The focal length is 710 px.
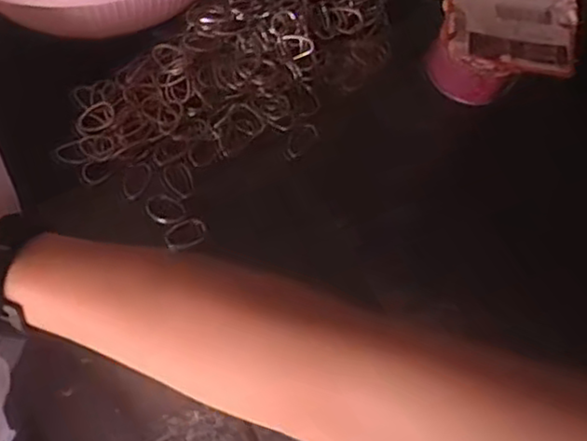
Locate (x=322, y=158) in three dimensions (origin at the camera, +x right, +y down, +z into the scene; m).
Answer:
(0.019, -0.046, 0.526)

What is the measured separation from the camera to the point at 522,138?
2.477 ft

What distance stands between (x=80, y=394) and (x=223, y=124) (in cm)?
20.9

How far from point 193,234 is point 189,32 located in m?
0.153

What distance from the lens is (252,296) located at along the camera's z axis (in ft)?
1.071

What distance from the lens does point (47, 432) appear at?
41.5cm

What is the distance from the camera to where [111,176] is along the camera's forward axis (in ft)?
1.608

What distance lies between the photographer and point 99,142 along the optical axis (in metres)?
0.495

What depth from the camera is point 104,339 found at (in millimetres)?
339

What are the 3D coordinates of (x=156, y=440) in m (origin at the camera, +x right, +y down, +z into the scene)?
(-0.084, 0.132, 0.431)

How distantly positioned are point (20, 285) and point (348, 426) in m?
0.168

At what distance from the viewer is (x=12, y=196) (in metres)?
0.415

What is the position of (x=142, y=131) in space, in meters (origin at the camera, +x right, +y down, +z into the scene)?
(-0.110, -0.064, 0.498)

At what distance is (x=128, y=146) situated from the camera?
1.633 feet

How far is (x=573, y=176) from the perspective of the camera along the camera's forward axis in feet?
2.439

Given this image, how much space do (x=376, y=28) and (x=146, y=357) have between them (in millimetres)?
340
